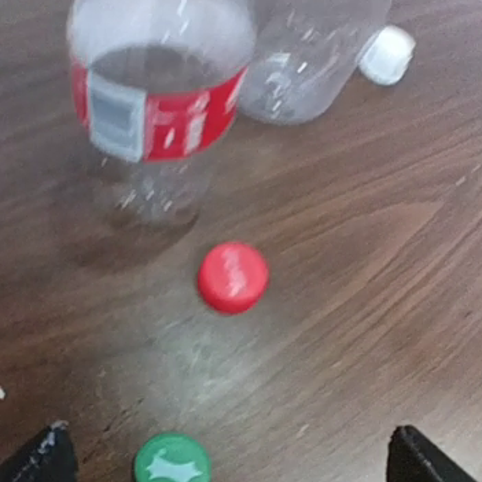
**Question:** Sliding the small white cap at <386, 55> toward the green cap at <173, 467>? Push it right or left, as the camera sees it?
**Answer:** Left

**Question:** Pushing the small white cap at <386, 55> leftward: does that bring it nearer the image centre?
**Answer:** Yes

**Question:** Would a student be correct in claiming the camera is closer to the green cap at <173, 467> than to the small white cap at <386, 55>?
**Answer:** Yes

**Question:** Does the small white cap at <386, 55> fall short of being as close to the camera as the green cap at <173, 467>?
**Answer:** Yes

**Question:** If objects were handed over in order from the top of the image to the bottom, which of the green cap at <173, 467> or the small white cap at <386, 55> would be handed over first?
**Answer:** The small white cap

